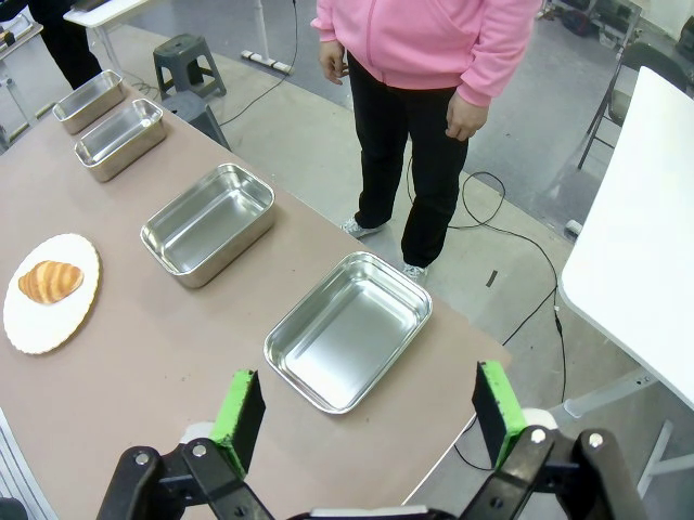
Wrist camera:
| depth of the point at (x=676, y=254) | 0.559 m |
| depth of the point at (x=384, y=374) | 0.430 m |
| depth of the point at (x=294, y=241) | 0.561 m |
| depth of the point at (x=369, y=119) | 1.102 m |
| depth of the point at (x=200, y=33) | 2.752 m |
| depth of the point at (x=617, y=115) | 1.513 m |
